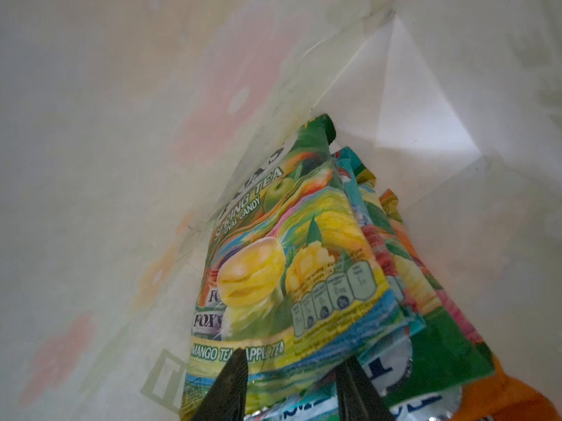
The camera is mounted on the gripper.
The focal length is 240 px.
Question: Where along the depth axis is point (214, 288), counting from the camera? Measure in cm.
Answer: 14.5 centimetres from the camera.

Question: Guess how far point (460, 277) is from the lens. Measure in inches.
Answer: Somewhere near 6.2 inches.

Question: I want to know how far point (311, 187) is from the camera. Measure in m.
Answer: Close to 0.129 metres.

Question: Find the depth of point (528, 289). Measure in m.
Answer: Close to 0.132 metres.

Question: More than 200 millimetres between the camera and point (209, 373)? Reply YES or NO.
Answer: NO

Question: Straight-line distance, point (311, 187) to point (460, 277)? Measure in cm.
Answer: Approximately 12.5 centimetres.

